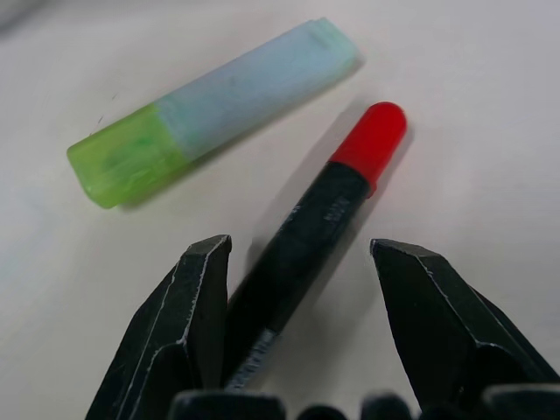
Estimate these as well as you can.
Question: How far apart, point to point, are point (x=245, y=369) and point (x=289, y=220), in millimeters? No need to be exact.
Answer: 47mm

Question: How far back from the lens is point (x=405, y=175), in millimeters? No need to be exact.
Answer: 134mm

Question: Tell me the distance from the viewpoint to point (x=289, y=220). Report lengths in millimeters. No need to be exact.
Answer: 116mm

